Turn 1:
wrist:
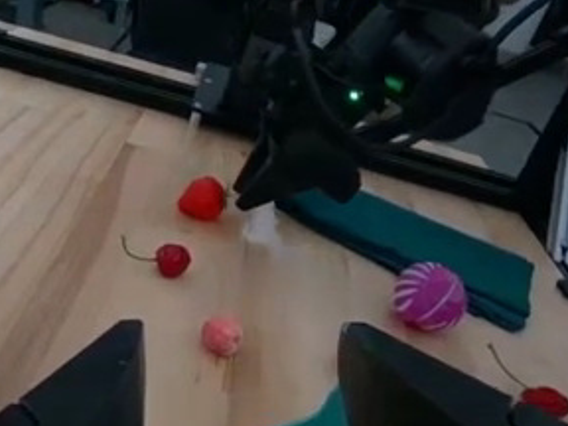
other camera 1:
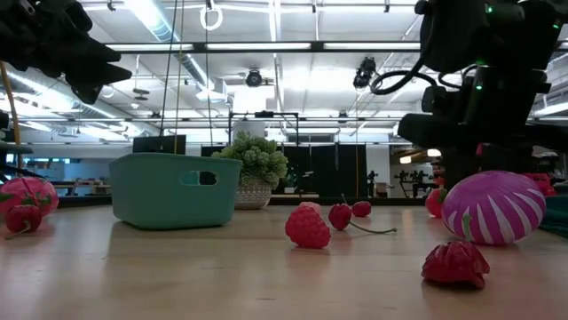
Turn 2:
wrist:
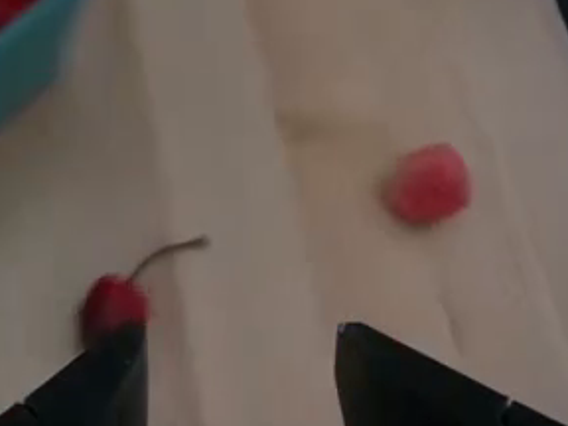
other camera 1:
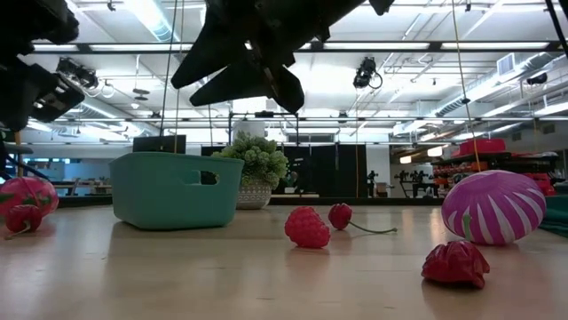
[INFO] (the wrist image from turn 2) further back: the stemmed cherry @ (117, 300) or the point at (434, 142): the point at (434, 142)
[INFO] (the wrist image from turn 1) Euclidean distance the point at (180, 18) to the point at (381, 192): 158.0 cm
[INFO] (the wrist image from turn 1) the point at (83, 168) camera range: 57.8 cm
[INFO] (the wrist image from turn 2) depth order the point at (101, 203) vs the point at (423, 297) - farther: the point at (423, 297)
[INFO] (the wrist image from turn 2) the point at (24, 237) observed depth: 18.5 cm
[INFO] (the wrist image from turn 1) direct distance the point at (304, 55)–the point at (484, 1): 13.2 cm
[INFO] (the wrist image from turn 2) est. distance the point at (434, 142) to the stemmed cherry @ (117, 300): 14.4 cm
